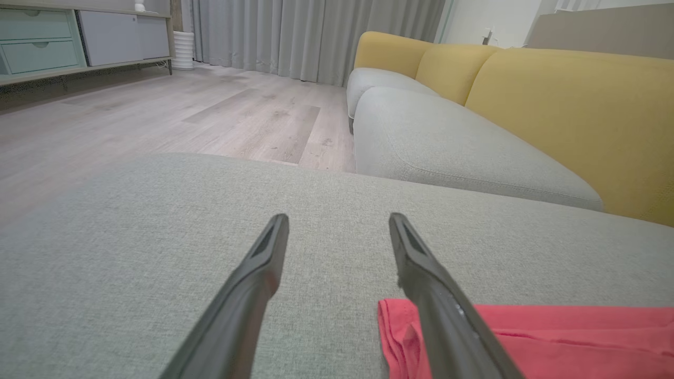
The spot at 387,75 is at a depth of 201.1 cm.
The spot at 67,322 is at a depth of 14.5 cm.
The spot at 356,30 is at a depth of 306.8 cm.
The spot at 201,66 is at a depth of 305.3 cm.
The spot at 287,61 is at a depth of 325.3 cm.
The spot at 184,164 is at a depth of 34.0 cm.
